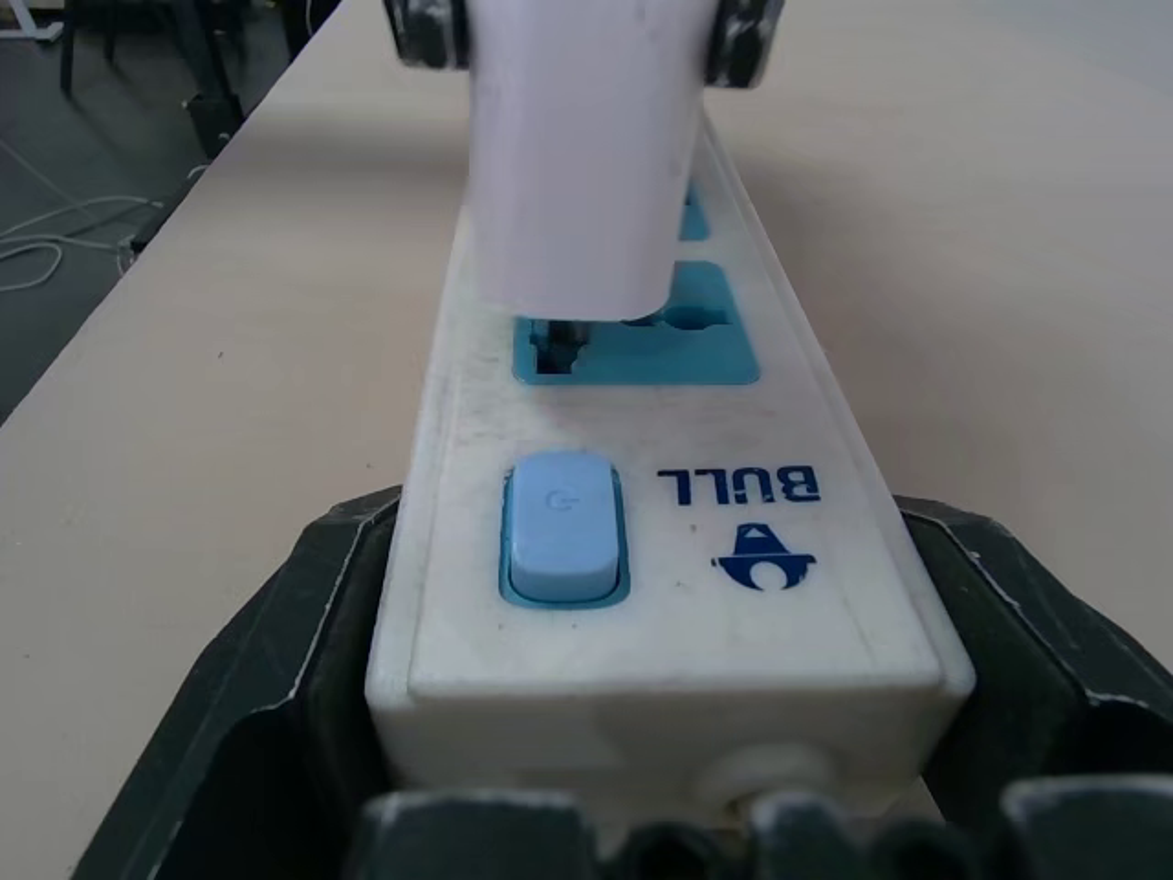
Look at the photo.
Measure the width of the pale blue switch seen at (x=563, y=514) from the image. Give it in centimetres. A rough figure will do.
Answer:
It measures about 1 centimetre.
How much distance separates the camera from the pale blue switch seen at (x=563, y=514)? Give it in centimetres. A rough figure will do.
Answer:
Maybe 7 centimetres.
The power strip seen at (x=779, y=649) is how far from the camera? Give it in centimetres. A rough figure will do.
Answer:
The depth is 6 centimetres.
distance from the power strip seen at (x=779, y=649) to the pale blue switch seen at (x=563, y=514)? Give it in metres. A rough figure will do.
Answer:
~0.02 metres
